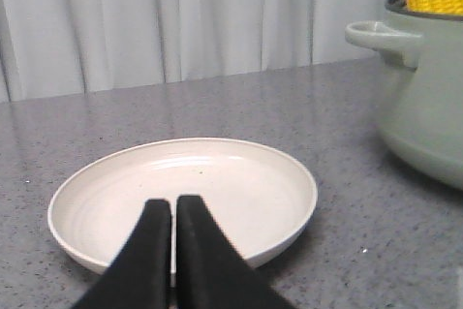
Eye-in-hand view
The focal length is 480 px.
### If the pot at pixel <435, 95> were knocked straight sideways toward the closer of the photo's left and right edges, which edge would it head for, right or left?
right

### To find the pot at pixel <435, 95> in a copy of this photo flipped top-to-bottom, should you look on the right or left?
right

